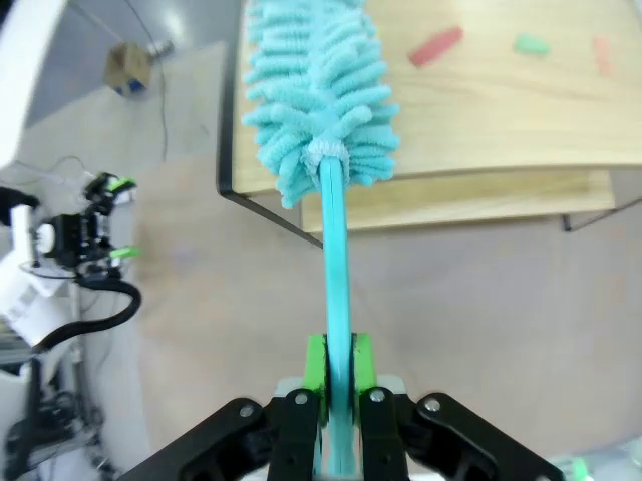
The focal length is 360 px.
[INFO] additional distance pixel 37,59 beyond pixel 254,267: 29.9 cm.
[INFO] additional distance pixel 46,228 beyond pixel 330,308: 27.0 cm.
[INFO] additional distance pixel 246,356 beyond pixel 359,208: 17.7 cm.
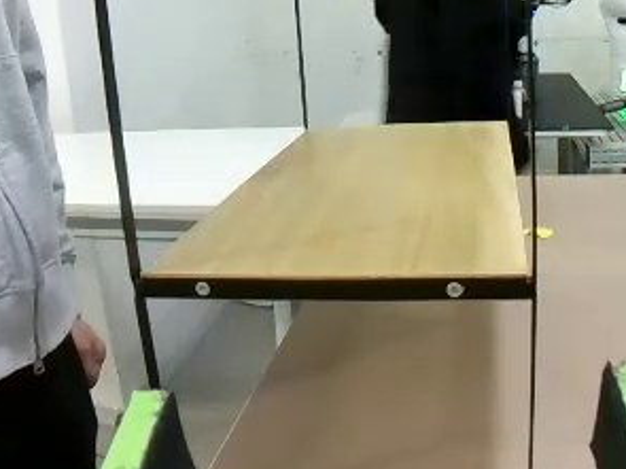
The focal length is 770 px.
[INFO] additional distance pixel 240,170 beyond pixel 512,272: 97.2 cm.
